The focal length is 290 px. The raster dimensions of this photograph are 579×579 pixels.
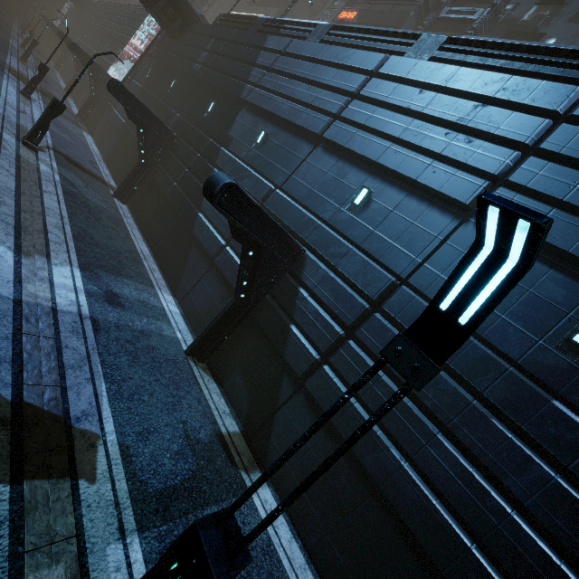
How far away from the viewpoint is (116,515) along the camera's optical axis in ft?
14.4

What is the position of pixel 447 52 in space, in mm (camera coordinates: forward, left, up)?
(9703, -5291, 7960)

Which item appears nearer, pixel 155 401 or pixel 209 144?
pixel 155 401

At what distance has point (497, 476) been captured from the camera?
515cm

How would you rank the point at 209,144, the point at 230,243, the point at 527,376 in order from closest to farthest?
1. the point at 527,376
2. the point at 230,243
3. the point at 209,144

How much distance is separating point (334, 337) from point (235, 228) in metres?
3.76

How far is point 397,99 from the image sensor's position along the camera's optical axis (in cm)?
916

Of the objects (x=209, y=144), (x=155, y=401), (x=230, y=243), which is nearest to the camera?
(x=155, y=401)

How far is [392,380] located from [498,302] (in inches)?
212

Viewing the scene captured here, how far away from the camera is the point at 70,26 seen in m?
57.2

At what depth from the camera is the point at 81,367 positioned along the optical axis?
598 cm

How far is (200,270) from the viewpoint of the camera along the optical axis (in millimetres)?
11570

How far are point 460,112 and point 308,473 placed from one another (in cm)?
1023

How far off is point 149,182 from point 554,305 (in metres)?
18.2

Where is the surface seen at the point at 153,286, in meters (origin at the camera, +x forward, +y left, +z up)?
(11.21, 5.27, 0.12)

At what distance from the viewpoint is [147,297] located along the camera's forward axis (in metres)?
10.2

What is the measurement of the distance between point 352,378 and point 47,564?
576 cm

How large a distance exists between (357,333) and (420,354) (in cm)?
520

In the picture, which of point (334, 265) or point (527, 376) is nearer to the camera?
point (527, 376)

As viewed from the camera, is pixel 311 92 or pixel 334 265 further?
pixel 311 92

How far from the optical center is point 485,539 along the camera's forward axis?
16.3 feet

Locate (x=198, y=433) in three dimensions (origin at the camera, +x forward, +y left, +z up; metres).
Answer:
(6.89, 2.17, -3.44)

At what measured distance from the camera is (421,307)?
6742mm
